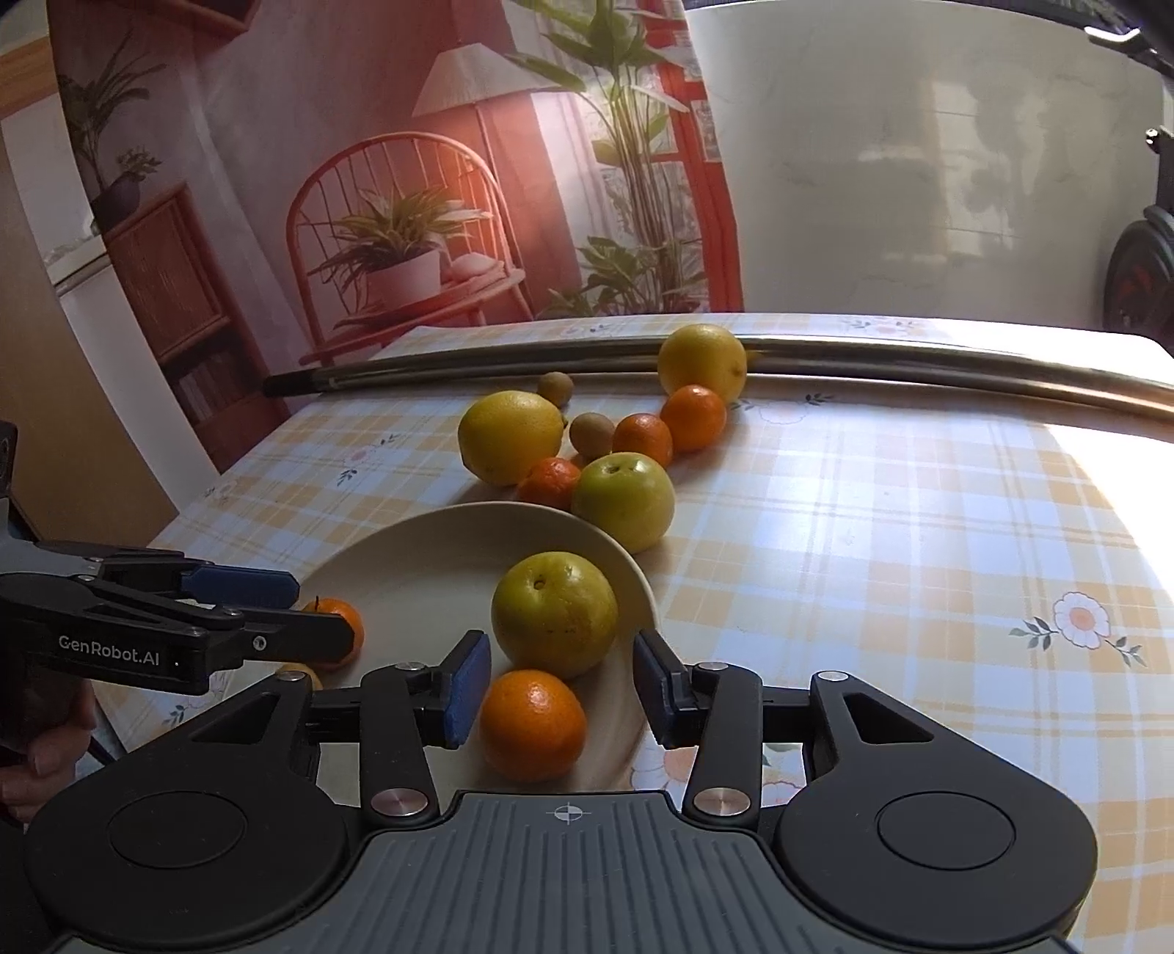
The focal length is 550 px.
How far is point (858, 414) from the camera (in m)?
0.298
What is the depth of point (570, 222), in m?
0.973
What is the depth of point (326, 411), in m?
0.538
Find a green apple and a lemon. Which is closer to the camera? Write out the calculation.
Green apple: pixel (625, 494), depth ~ 23.8 cm
Lemon: pixel (507, 432), depth ~ 30.2 cm
Comparison: 23.8 < 30.2
Closer: green apple
